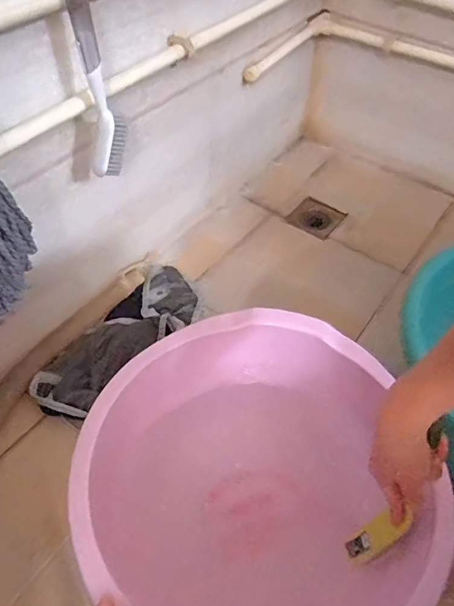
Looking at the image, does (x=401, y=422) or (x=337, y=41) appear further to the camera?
(x=337, y=41)

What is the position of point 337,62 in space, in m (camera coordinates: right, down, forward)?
(0.248, -0.537, 1.083)

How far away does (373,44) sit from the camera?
1013 millimetres

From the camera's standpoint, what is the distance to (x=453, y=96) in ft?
3.333

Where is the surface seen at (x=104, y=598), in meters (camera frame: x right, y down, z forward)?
(-0.104, 0.252, 0.405)

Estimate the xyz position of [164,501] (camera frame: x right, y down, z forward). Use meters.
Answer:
(-0.074, 0.235, 0.566)

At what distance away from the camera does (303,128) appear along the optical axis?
1209 millimetres

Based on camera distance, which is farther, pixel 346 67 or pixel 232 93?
pixel 346 67

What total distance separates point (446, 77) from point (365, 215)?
316 millimetres

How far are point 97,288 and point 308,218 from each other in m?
0.495

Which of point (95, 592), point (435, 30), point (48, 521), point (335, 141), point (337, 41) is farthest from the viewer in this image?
point (335, 141)

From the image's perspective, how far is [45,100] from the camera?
569 mm

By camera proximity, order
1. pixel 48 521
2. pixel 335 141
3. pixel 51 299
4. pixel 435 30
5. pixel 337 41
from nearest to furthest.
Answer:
1. pixel 48 521
2. pixel 51 299
3. pixel 435 30
4. pixel 337 41
5. pixel 335 141

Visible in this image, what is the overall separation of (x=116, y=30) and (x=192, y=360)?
431 mm

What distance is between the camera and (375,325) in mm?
786

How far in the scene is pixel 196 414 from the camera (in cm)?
63.1

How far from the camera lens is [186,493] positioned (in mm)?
583

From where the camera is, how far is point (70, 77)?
579 mm

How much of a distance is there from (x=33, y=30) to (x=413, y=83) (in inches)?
32.78

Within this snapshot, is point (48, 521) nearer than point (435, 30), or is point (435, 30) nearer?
point (48, 521)

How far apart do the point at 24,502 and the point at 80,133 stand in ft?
1.643

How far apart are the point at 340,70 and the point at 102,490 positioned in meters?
1.011

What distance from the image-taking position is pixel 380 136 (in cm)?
119.7
